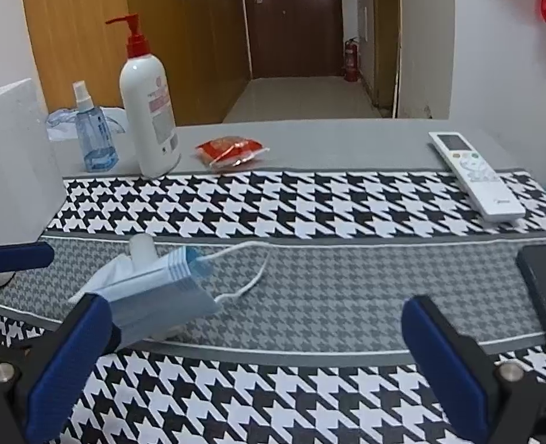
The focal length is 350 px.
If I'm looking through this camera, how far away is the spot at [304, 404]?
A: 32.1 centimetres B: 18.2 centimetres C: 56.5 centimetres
B
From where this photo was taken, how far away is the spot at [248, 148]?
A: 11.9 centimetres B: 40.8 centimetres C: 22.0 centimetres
B
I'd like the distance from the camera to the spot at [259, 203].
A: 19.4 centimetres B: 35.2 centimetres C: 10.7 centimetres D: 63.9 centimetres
B
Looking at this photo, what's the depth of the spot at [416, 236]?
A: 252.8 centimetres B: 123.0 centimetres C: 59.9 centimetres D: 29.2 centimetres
D
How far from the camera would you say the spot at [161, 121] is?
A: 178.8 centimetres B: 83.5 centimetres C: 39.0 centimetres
C
